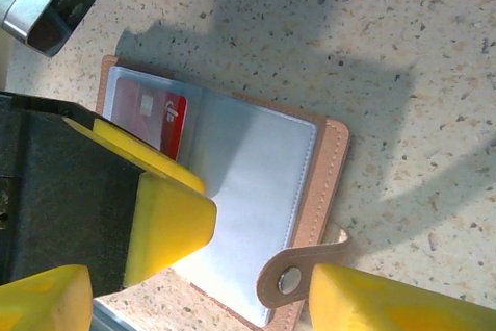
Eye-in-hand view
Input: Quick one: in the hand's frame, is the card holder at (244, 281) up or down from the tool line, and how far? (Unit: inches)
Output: 3.0 down
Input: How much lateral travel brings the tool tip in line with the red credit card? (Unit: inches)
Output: 1.0 left
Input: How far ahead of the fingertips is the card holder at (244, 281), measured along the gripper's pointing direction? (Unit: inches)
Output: 2.9
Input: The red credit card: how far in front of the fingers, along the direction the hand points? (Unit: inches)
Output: 5.2
